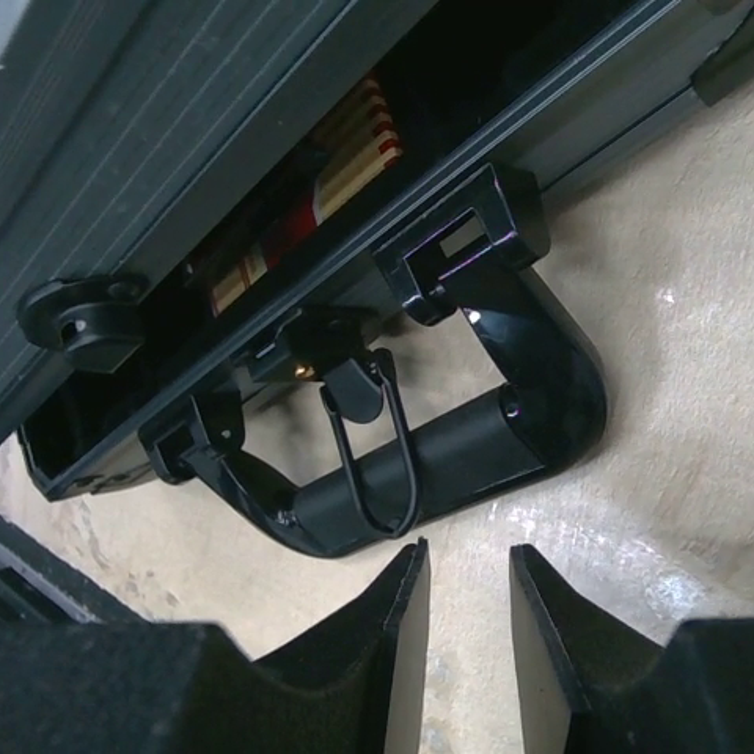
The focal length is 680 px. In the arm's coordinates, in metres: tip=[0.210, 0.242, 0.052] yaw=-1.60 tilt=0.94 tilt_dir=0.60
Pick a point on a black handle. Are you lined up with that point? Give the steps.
Black handle: pixel (516, 435)
Going straight down, the gripper lands at: (572, 518)
Gap right in the picture ≈ -0.003 m
Gap up in the picture ≈ 0.024 m
Picture right, in the arm's axes = (cos(yaw), sin(yaw)) = (cos(-1.60), sin(-1.60)) = (-0.029, -1.000)
Picture up, in the arm's axes = (-sin(yaw), cos(yaw)) = (1.000, -0.029)
Move = gap right · picture right + gap up · picture up = -0.003 · (-0.029, -1.000) + 0.024 · (1.000, -0.029) = (0.024, 0.002) m
New position = tip + move = (0.210, 0.242) + (0.024, 0.002) = (0.234, 0.244) m
Distance to move = √(0.024² + 0.002²) = 0.024 m
Lined up (within 0.02 m)? 0.024 ≥ 0.02, so no
